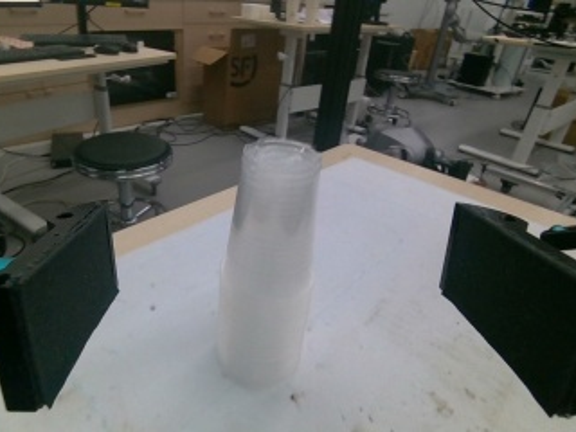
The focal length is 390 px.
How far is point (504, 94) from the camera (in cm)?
437.2
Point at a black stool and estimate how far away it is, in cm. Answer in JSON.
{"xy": [119, 157], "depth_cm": 120.8}
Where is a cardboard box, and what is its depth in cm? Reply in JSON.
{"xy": [242, 67], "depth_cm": 262.9}
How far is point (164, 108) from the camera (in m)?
2.903
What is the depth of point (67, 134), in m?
2.462
